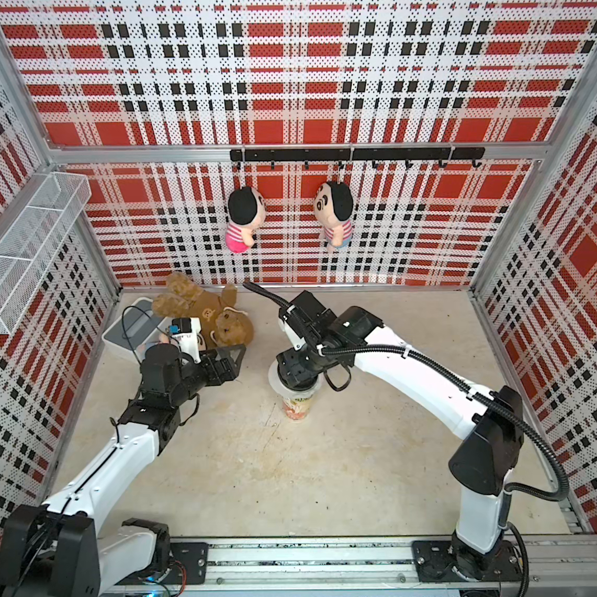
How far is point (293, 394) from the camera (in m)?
0.81
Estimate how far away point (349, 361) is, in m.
0.58
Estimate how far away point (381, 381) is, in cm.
56.2
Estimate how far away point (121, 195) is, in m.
1.02
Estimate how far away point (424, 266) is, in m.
1.23
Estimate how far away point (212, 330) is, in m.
1.05
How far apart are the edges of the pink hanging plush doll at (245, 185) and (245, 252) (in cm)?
16.7
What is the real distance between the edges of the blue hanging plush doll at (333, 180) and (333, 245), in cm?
15.7
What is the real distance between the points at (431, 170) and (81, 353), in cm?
107.2
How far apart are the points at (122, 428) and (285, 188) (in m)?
0.73
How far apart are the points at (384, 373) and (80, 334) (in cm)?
90.3
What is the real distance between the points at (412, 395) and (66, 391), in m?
0.89
